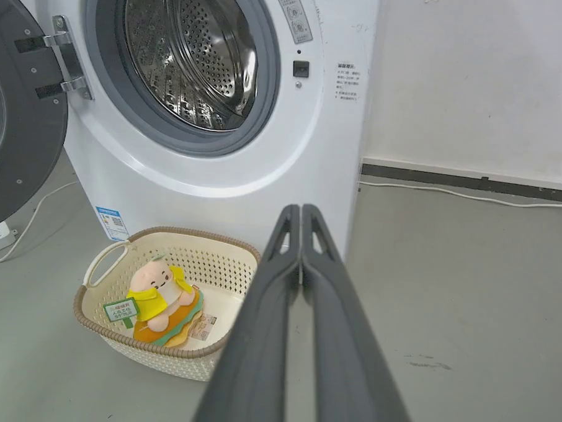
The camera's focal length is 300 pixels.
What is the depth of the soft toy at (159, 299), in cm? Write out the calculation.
Actual span ≈ 14.0 cm
Edge pixels: (128, 292), (200, 310)
Span in the image = sqrt((200 - 128)^2 + (310 - 292)^2) = 74 px
Distance = focal length * actual span / span in the image = 300 * 14.0 / 74 = 56.8 cm
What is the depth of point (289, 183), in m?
0.519
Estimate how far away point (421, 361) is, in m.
0.568
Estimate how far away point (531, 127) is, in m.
0.849
